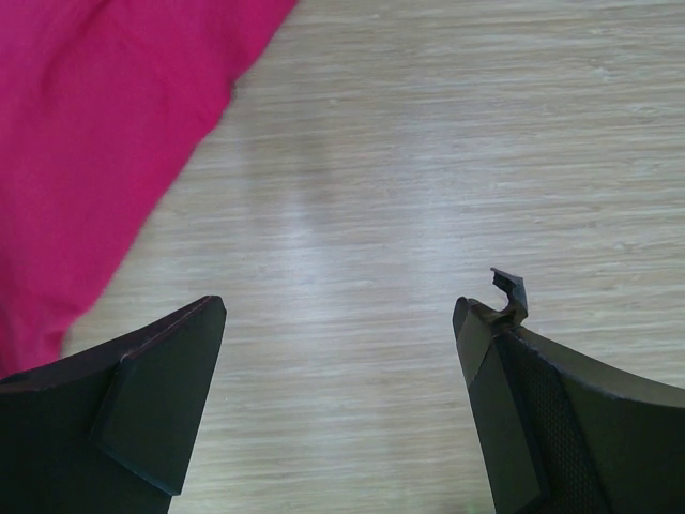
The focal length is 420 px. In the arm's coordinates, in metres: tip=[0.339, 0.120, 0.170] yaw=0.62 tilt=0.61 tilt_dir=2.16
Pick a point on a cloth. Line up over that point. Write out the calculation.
Cloth: at (115, 86)
Going straight down, the gripper lands at: (335, 223)
Offset right in the picture ≈ -0.140 m
Offset up in the picture ≈ 0.090 m
Picture right, in the arm's axes = (cos(yaw), sin(yaw)) = (cos(0.62), sin(0.62)) = (0.814, 0.581)
Picture up, in the arm's axes = (-sin(yaw), cos(yaw)) = (-0.581, 0.814)
Move = offset right × picture right + offset up × picture up = -0.140 × (0.814, 0.581) + 0.090 × (-0.581, 0.814) = (-0.166, -0.008) m
Target = tip + move = (0.339, 0.120) + (-0.166, -0.008) = (0.173, 0.112) m
Length of the move = √((-0.166)² + (-0.008)²) = 0.166 m
Lined up before the move (within 0.02 m)? 0.166 ≥ 0.02, so no
